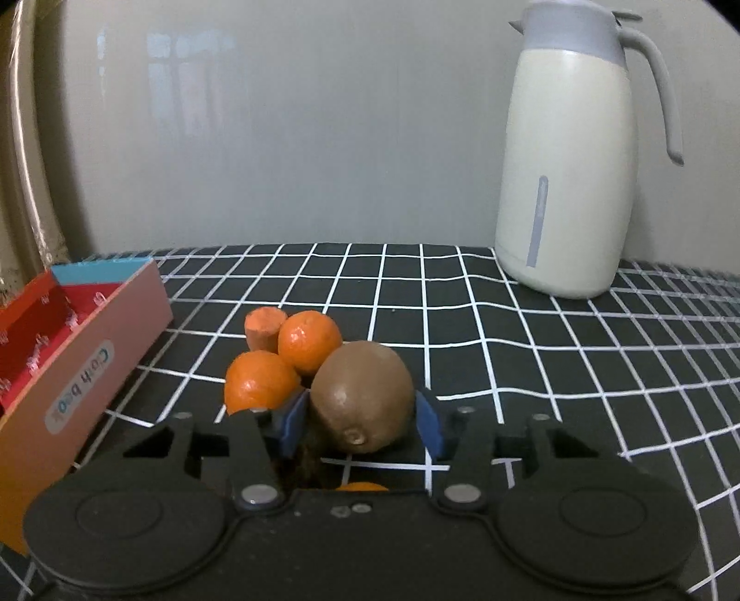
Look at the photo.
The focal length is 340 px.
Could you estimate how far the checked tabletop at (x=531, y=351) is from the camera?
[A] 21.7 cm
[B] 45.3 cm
A

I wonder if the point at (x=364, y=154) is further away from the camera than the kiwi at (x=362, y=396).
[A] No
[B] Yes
B

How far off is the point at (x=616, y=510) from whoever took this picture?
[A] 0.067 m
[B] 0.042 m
B

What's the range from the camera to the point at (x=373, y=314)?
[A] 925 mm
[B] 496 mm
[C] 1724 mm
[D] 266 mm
D

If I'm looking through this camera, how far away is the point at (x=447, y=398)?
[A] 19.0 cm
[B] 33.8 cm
A

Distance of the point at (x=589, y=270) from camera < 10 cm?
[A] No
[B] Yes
A

